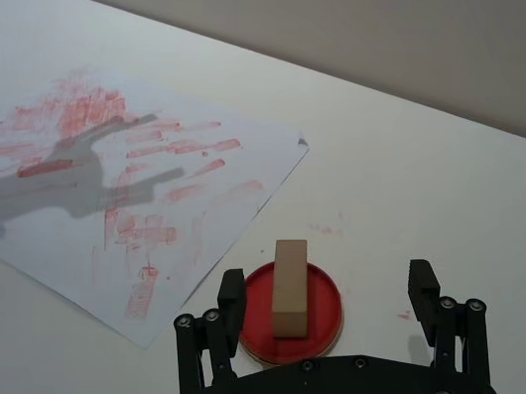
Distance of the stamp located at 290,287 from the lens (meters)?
0.212 meters

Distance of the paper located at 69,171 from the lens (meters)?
0.323 meters

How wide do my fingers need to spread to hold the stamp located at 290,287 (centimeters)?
1.8 centimeters

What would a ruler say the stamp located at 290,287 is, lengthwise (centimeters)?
5.5 centimeters

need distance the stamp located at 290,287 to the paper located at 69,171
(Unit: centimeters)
23.0 centimeters

